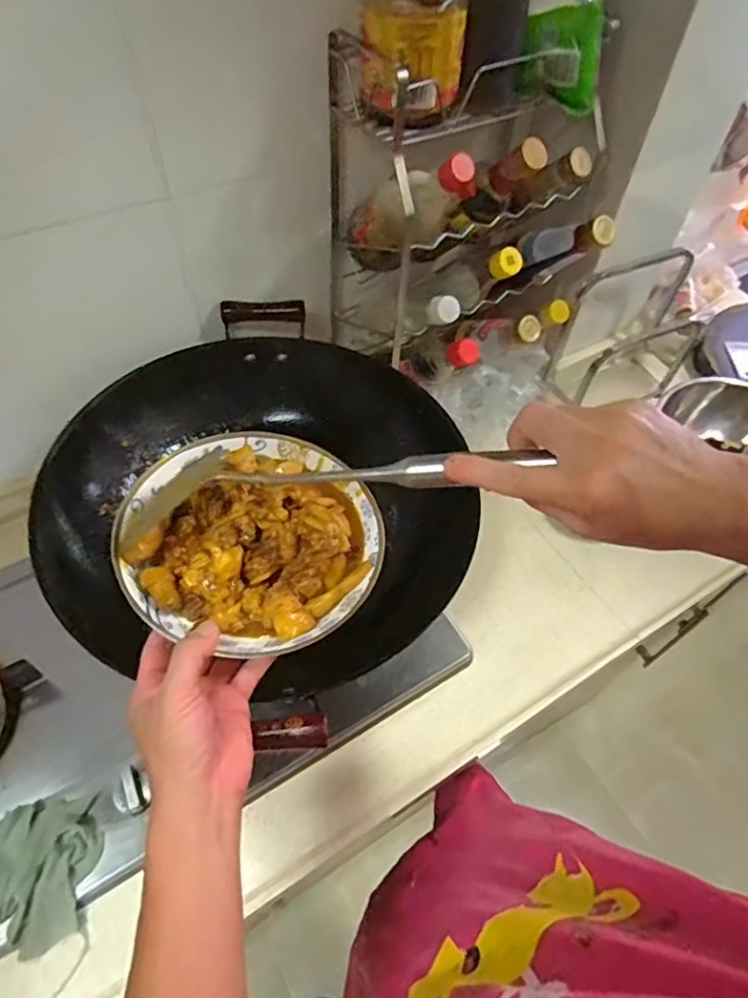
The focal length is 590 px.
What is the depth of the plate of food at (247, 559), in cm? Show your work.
Edges: (110, 545), (384, 545)
Physical span: about 22.7 cm
Apparent span = 384 - 110 = 274 px
Depth = focal length * physical span / apparent span = 590 * 22.7 / 274 = 48.9 cm
